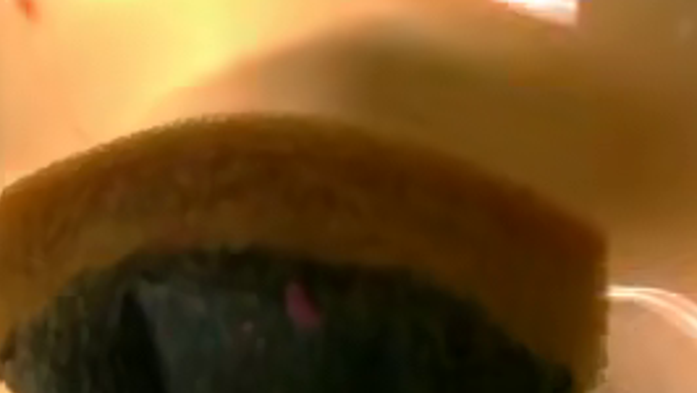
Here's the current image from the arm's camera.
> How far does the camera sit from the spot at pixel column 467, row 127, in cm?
10.7 centimeters
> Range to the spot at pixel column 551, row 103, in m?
0.102 meters
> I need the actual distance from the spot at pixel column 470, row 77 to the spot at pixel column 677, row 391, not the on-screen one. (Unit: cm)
4.6 centimeters
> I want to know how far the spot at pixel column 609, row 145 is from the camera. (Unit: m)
0.102 meters
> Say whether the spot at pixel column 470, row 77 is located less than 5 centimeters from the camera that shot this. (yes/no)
No
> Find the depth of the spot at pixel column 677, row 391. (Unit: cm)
10.8 centimeters
